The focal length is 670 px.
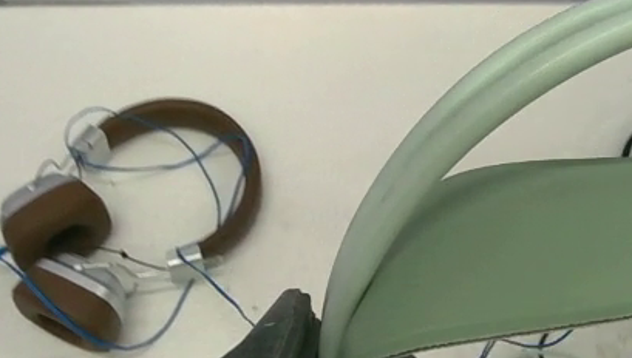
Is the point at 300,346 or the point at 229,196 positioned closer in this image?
the point at 300,346

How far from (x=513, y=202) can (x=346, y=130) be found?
1.576 feet

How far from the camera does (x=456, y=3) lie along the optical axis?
0.661 meters

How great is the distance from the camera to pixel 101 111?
1.981ft

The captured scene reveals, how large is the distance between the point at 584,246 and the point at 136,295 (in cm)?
46.5

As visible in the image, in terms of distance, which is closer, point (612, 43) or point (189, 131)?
point (612, 43)

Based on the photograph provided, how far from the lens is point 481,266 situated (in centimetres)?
10.8

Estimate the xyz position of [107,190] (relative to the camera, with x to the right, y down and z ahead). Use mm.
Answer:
(-171, 10, 565)

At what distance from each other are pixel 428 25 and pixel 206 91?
22.0 cm

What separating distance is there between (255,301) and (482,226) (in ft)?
1.397

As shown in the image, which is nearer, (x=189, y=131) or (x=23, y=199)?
(x=23, y=199)

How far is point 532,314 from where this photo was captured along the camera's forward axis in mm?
99

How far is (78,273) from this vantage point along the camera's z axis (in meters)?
0.465

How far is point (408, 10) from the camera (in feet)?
2.152

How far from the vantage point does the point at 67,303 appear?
453 mm

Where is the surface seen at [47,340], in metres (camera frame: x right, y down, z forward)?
(-0.203, 0.123, 0.511)

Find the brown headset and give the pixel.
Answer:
(59, 219)

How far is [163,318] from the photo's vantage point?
517mm
